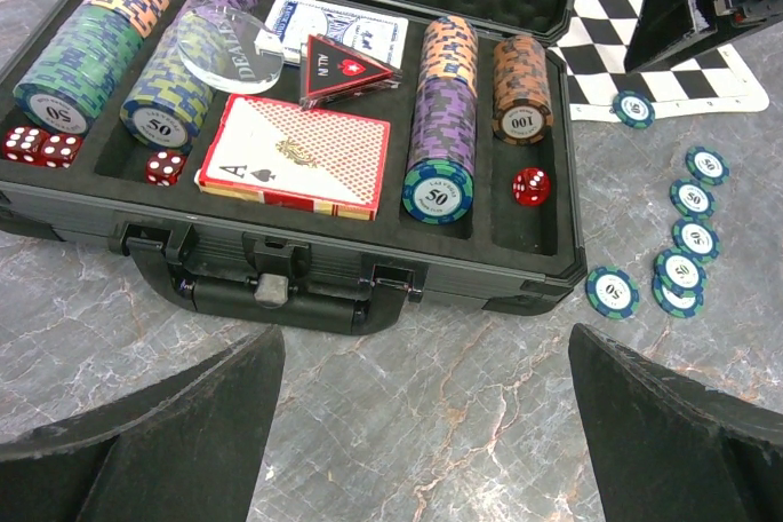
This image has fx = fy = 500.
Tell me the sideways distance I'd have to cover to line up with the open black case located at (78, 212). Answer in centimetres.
Just about 17.4cm left.
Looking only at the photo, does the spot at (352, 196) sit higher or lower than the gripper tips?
The spot at (352, 196) is higher in the photo.
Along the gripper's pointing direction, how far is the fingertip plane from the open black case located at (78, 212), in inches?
3.9in along the approach axis.
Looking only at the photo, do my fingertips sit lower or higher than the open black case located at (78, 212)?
The fingertips are lower in the photo.
